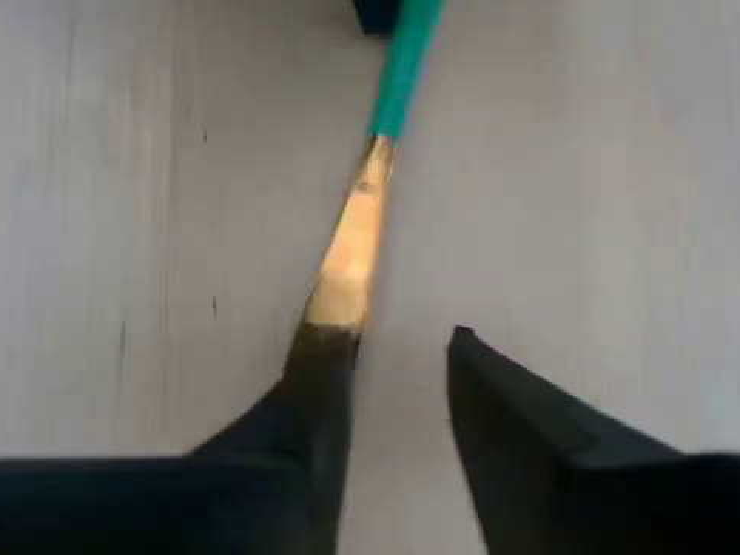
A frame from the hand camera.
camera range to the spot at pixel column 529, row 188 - 15 centimeters.
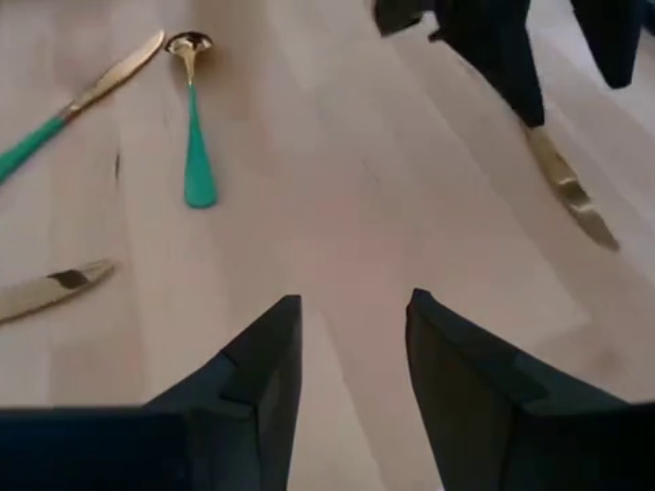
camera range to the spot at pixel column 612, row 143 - 33 centimeters.
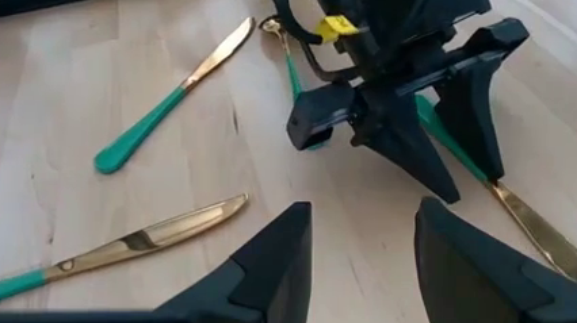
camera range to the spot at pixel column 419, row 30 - 25 centimeters.
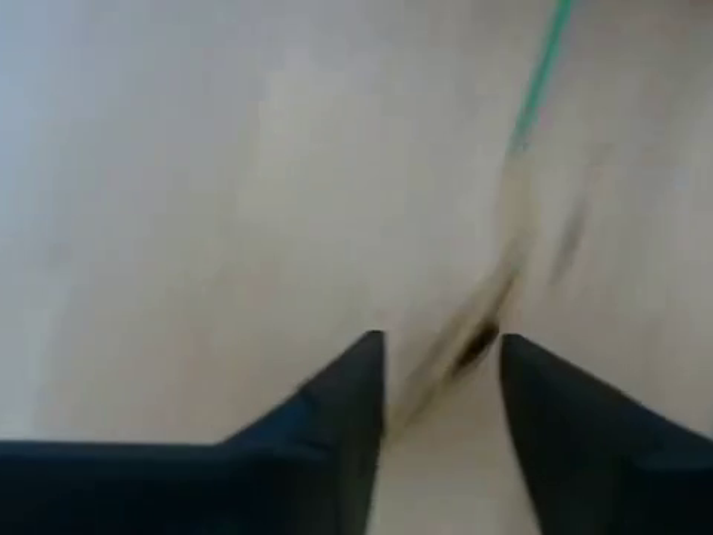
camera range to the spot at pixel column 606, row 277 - 13 centimeters.
